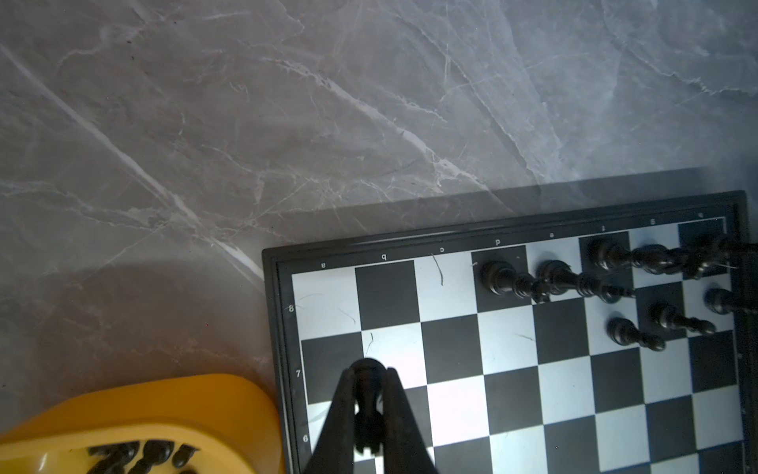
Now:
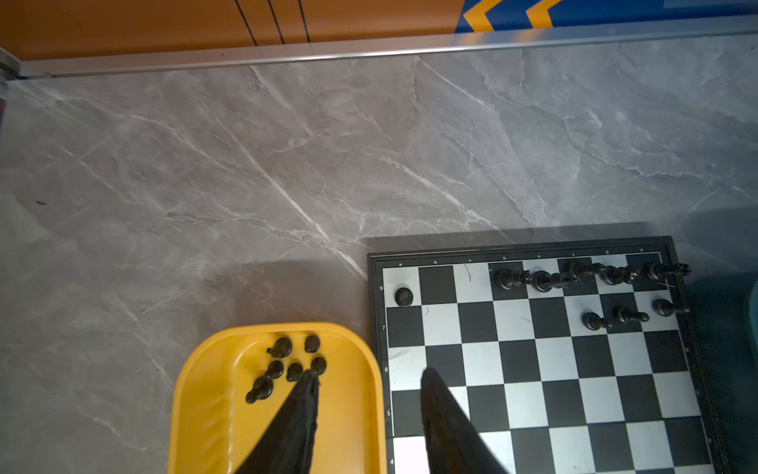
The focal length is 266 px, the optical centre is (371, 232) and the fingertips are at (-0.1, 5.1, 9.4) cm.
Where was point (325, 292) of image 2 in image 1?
[202, 313]
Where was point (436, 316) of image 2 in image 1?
[386, 345]
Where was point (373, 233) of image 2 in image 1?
[280, 206]
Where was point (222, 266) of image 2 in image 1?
[1, 284]
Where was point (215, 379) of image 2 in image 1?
out of view
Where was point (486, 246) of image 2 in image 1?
[468, 223]
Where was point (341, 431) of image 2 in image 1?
out of view
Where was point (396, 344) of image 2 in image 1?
[321, 397]
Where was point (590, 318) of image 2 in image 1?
[622, 329]
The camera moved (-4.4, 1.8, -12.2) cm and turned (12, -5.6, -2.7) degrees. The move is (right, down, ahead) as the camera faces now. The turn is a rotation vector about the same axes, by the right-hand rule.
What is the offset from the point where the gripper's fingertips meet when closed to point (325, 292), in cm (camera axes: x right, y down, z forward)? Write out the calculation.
Match in image 1: (202, 313)
Lens distortion: small
Without the rotation = (202, 313) rotated by (-12, 5.6, 2.7) degrees = (219, 364)
Shift in x = 219 − 325 = -106 px
Pixels from centre = 219 − 371 = -152 px
Depth = (focal length × move right − pixels from centre × move ahead) / shift = (266 × (-4.4) − (-152) × (-12.2)) / (-106) = (-1170.4 − 1854.4) / (-106) = -3024.8 / (-106) = 28.5 cm
Right of the camera ≈ -4.8 cm
Down from the camera ≈ 6.0 cm
From the fingertips = (right, down, depth) − fingertips = (-4.8, 6.0, 28.5) − (-0.1, 5.1, 9.4) = (-4.7, 0.9, 19.1) cm
Is that point where the fingertips would close? no
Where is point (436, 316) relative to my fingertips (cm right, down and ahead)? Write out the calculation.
Match in image 1: (386, 345)
Lens distortion: small
Without the rotation = (386, 345) rotated by (-12, 5.6, 2.7) degrees = (408, 421)
Shift in y = 421 − 316 = 105 px
Pixels from centre = 421 − 232 = 189 px
Depth = (focal length × move down − pixels from centre × move ahead) / shift = (266 × 1.8 − 189 × (-12.2)) / 105 = (478.8 − (-2305.8)) / 105 = 2784.6 / 105 = 26.5 cm
Right of the camera ≈ 6.5 cm
Down from the camera ≈ 7.9 cm
From the fingertips = (right, down, depth) − fingertips = (6.5, 7.9, 26.5) − (-0.1, 5.1, 9.4) = (6.6, 2.8, 17.1) cm
Is that point where the fingertips would close? no
